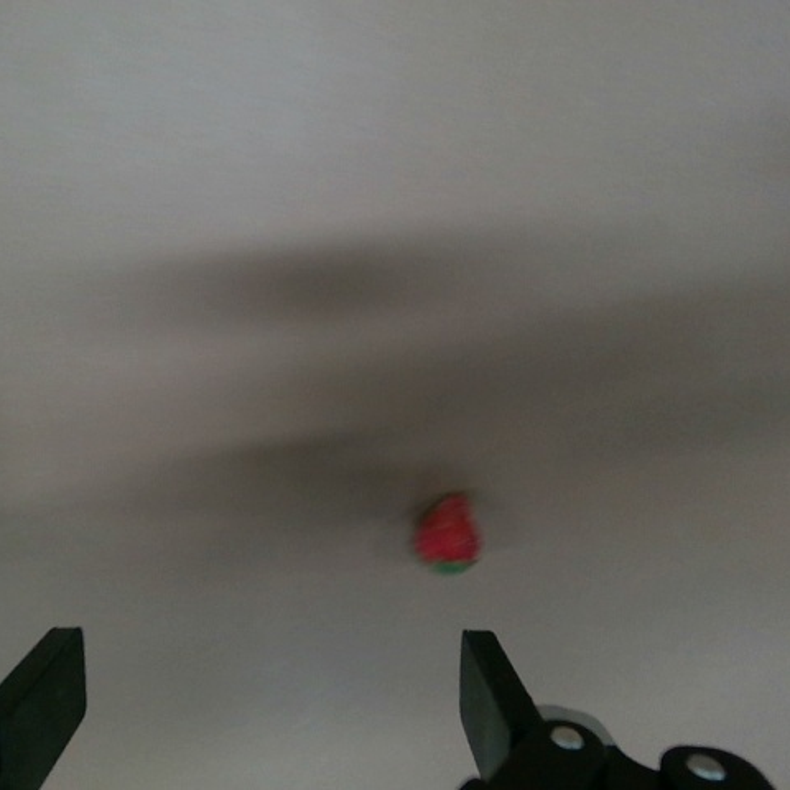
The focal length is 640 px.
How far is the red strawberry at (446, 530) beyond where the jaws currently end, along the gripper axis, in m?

0.137

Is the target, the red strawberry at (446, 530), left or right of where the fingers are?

right

